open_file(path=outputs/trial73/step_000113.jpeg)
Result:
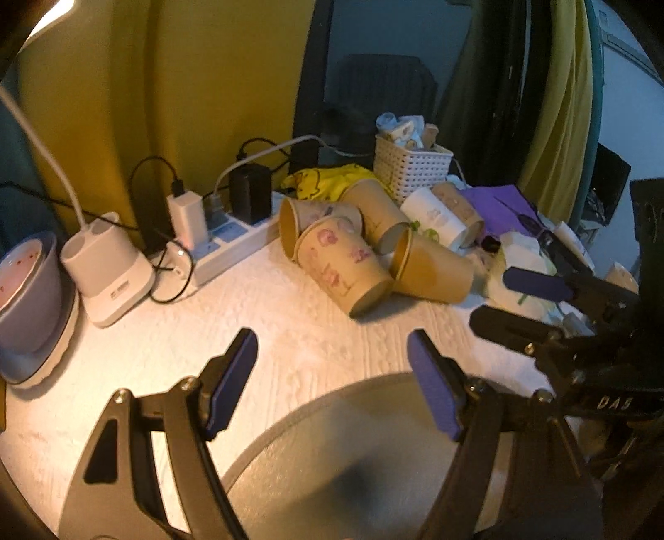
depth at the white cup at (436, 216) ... 29.9 cm.
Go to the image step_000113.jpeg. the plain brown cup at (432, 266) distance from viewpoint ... 23.0 cm.
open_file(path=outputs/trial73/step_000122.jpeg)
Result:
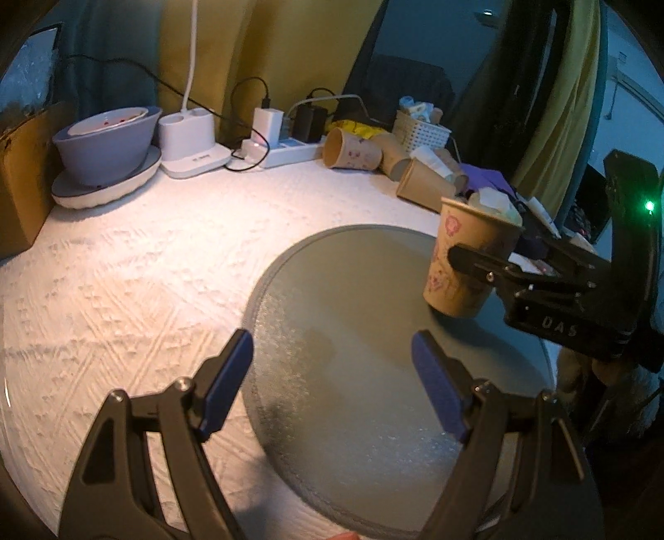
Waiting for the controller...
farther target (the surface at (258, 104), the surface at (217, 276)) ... The surface at (258, 104).
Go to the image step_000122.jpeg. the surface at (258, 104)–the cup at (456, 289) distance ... 38.0 cm.
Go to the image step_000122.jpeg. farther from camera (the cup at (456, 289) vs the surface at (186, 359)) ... The cup at (456, 289).
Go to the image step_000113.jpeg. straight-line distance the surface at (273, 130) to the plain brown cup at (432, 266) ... 24.8 cm.
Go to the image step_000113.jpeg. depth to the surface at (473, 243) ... 35.2 cm.
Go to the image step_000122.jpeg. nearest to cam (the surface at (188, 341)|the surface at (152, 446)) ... The surface at (152, 446).
